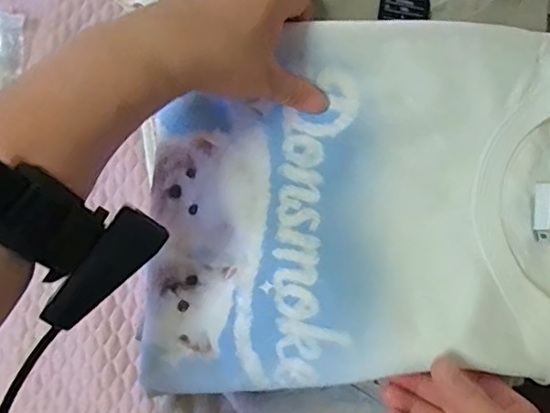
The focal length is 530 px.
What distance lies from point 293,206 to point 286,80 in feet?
0.278

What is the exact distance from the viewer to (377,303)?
0.350m

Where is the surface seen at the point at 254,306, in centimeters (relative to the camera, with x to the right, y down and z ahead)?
(-1.2, 6.7, 36.7)

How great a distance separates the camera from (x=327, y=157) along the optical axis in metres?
0.374

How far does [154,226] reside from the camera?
308 millimetres

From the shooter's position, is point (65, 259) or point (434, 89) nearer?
point (65, 259)

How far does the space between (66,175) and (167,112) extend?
0.131m

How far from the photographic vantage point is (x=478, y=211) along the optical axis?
367 millimetres

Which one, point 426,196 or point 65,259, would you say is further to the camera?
point 426,196

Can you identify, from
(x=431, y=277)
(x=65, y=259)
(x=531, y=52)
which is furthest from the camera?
(x=531, y=52)

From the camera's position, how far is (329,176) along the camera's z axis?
373 mm

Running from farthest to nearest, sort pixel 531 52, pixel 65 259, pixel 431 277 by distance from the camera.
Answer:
pixel 531 52 > pixel 431 277 > pixel 65 259

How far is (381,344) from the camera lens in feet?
1.136

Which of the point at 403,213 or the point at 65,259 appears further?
the point at 403,213

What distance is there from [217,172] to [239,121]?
0.039m

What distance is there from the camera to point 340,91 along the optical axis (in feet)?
1.253

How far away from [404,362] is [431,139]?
15.8 cm

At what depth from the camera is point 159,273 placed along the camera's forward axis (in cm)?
38.1

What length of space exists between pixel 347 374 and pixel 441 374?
6.8 cm

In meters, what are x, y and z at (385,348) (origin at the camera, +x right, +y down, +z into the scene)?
(0.074, 0.094, 0.346)

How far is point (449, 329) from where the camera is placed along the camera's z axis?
1.105ft

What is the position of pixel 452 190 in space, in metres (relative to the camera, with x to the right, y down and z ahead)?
(0.128, -0.011, 0.370)

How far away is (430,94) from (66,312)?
0.271 meters
